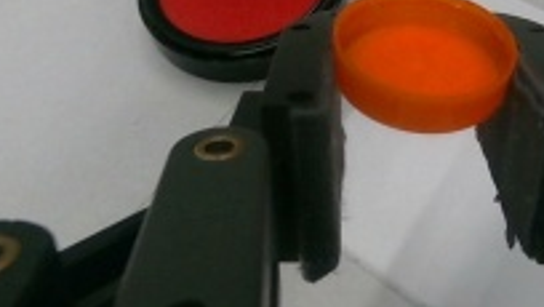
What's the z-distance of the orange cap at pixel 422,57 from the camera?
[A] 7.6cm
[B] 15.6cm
[A] 7.6cm
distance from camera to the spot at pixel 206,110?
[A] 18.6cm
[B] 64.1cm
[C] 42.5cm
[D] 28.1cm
[A] 18.6cm
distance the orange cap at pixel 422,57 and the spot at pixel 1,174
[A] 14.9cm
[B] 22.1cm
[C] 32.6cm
[A] 14.9cm
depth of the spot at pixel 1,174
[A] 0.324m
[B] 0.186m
[B] 0.186m
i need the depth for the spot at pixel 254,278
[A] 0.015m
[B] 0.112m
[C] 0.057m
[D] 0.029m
[C] 0.057m
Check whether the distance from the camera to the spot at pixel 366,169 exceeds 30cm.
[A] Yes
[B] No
[B] No
